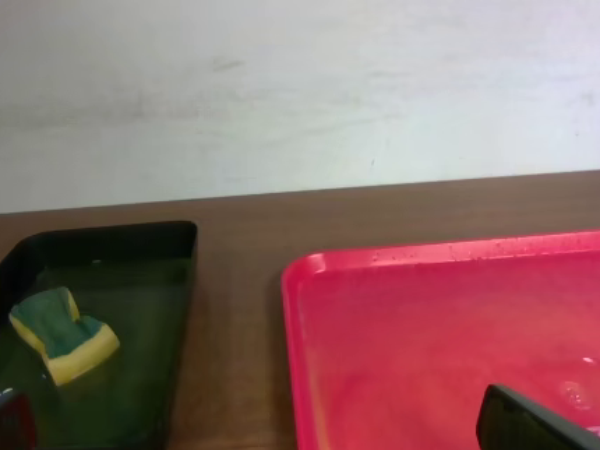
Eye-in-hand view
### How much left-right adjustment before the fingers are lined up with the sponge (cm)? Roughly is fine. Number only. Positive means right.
-14

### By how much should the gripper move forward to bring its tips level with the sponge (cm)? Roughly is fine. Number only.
21

